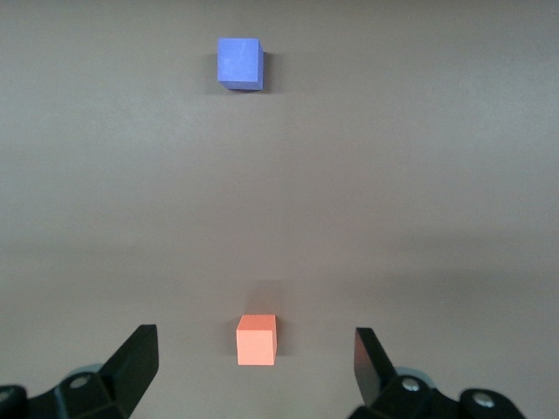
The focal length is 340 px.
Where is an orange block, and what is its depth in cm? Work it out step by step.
Location: (257, 340)
Edges: (256, 315), (256, 364)
Size in the image = 364 - 315 = 49 px
True size ≈ 7.9 cm
Distance from the camera = focal length × true size / size in the image = 340 × 7.9 / 49 = 54.8 cm
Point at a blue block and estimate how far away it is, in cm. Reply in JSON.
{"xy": [239, 54], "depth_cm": 48.1}
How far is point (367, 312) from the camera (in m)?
0.590
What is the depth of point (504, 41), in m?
0.509
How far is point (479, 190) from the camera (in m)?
0.546
